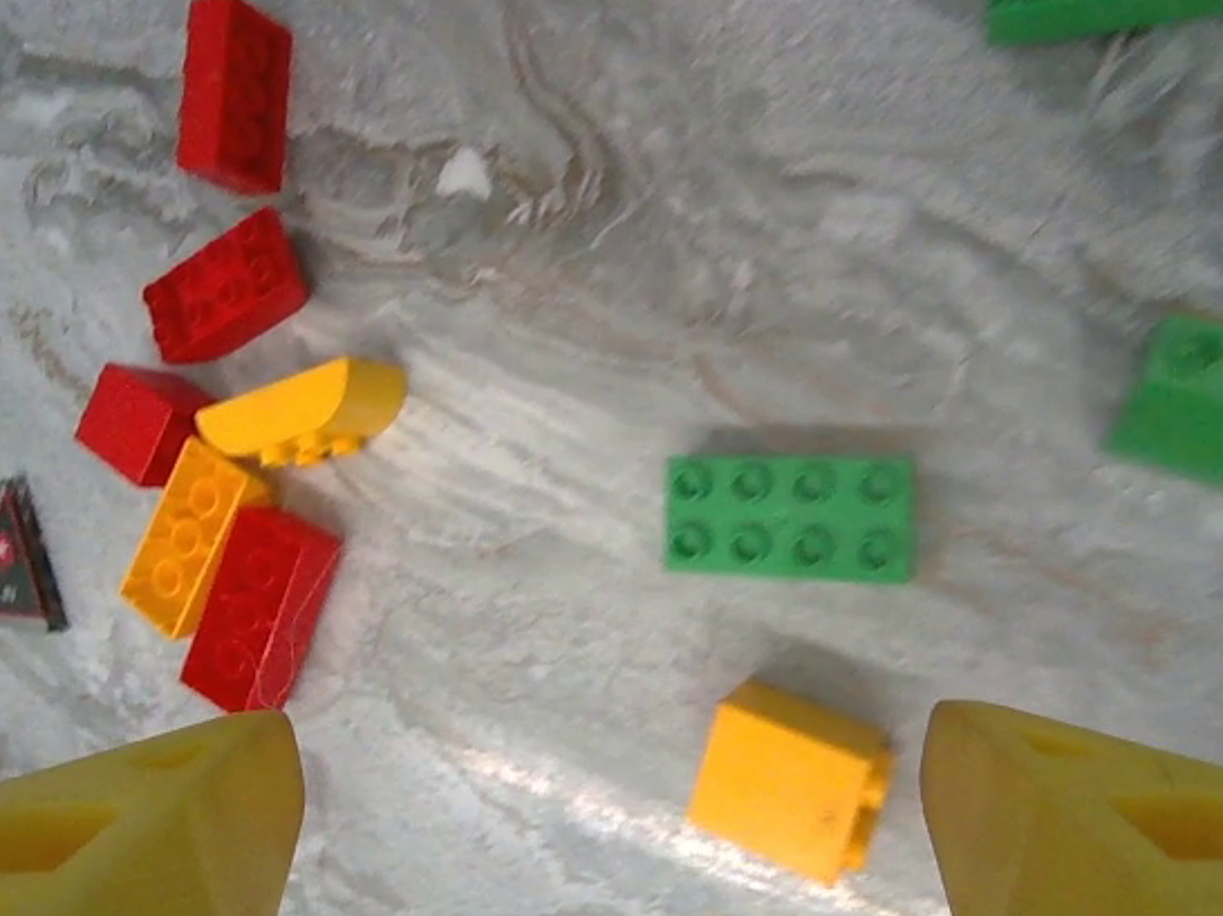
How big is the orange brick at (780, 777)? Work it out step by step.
Physical size ≈ 4.7 cm
Edge pixels: (706, 748), (876, 815)
Size in the image = √((876 − 706)² + (815 − 748)²) = 183 px
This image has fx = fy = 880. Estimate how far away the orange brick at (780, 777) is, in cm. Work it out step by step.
Distance from the camera = focal length × physical size ÷ size in the image = 880 × 4.7 ÷ 183 = 22.6 cm
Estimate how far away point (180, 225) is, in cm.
34.6
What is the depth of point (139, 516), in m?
0.339
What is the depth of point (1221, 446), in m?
0.192
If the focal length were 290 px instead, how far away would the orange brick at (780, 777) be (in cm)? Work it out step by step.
Distance from the camera = focal length × physical size ÷ size in the image = 290 × 4.7 ÷ 183 = 7.4 cm
